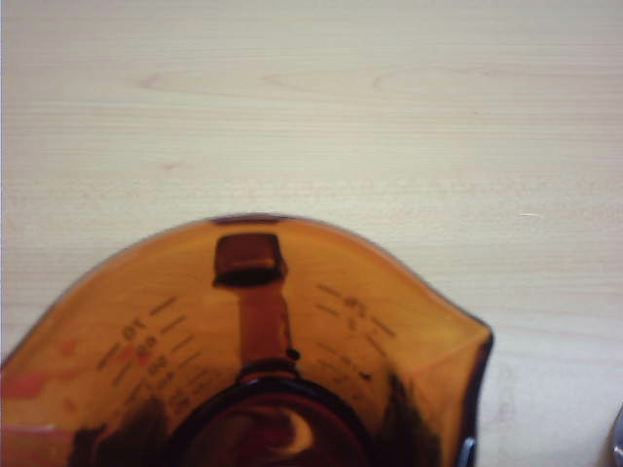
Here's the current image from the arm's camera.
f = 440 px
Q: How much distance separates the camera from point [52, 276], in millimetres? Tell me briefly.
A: Estimated at 149 mm.
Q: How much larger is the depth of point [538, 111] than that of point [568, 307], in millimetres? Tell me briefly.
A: by 91 mm
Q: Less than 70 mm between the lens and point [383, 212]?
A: no
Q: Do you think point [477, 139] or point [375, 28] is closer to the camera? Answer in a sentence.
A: Point [477, 139] is closer.
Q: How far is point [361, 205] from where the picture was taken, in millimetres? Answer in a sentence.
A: It's 178 mm away.
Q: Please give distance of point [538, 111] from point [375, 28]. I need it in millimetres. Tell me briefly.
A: roughly 137 mm
